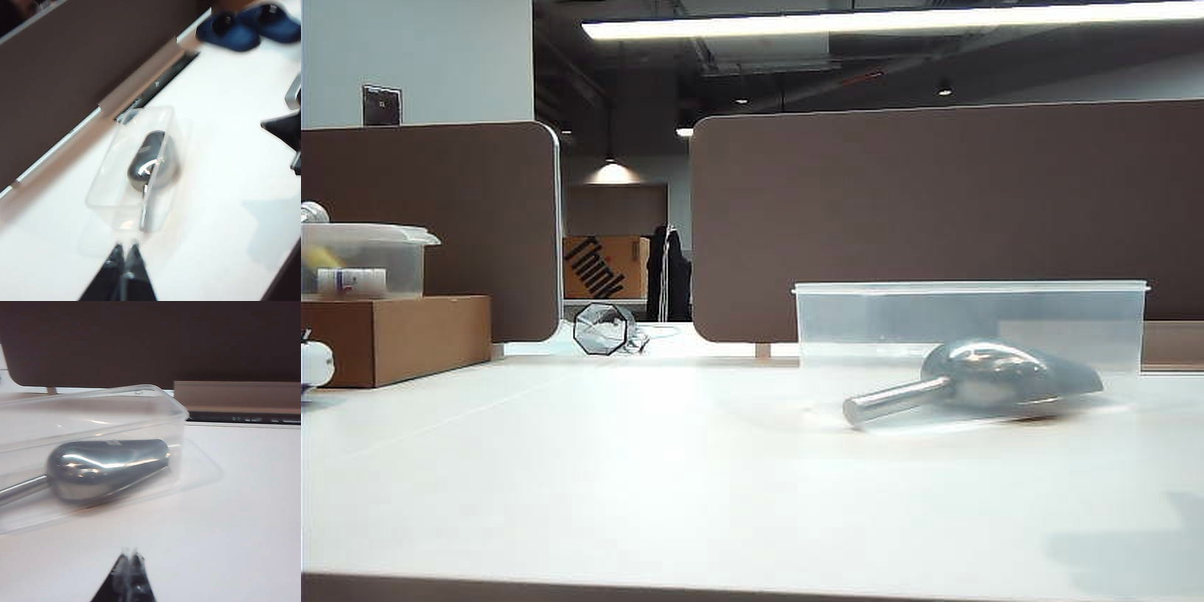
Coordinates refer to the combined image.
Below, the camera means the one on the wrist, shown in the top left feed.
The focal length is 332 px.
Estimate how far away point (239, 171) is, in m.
0.72
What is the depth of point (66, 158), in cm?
95.6
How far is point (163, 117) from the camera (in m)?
0.86
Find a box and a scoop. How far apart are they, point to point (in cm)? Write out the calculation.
Box: pixel (105, 192), depth ≈ 79.3 cm
Scoop: pixel (152, 159), depth ≈ 75.5 cm
Offset across the image ≈ 13.8 cm
Depth offset = 79.3 - 75.5 = 3.8 cm
Distance = √(offset across the image² + depth offset²) = √(13.8² + 3.8²) = 14.3 cm
